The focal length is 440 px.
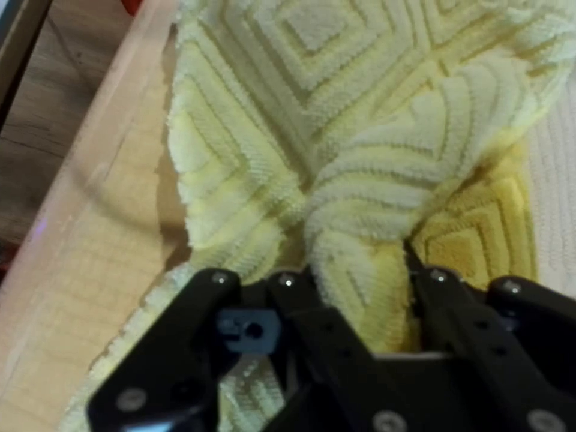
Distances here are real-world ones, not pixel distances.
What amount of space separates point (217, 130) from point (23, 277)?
98 mm

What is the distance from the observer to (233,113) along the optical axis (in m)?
0.159

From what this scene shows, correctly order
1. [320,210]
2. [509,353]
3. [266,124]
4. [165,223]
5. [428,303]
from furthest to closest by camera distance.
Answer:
1. [165,223]
2. [266,124]
3. [320,210]
4. [428,303]
5. [509,353]

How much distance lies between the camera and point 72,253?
6.93 inches

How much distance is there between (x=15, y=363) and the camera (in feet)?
0.547

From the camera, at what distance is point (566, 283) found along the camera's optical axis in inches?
7.25

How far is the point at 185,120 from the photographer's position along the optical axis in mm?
161

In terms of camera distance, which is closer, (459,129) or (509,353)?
(509,353)

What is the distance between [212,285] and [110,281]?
3.00 inches

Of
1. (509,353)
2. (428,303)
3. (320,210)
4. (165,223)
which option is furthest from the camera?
(165,223)

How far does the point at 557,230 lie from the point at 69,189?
205 mm

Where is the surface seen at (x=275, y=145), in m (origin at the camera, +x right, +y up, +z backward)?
(-0.005, 0.025, -0.157)

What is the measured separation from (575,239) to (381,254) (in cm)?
10.9

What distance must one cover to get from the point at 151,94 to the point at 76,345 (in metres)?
0.108

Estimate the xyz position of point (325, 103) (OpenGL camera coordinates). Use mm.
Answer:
(13, 38, -148)

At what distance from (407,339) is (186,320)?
2.41 inches

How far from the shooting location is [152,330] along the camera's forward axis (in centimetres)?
9.9

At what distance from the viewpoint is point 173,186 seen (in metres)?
0.185

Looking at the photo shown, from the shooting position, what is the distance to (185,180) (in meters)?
0.158

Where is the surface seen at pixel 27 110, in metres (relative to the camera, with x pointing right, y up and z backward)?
(-0.569, 0.230, -0.956)

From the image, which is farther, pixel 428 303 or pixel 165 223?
pixel 165 223

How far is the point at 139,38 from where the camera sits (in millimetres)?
196

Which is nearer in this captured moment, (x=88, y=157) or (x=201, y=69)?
(x=201, y=69)
